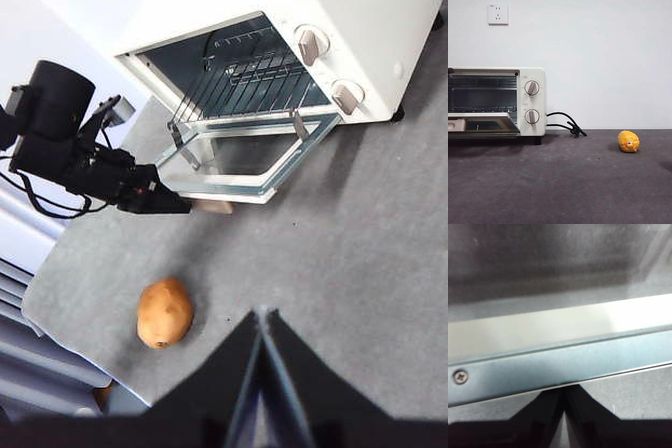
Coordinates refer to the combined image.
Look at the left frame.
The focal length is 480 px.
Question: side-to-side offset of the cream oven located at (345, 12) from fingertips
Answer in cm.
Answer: 7.5 right

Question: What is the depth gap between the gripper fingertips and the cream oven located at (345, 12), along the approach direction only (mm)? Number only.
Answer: 384

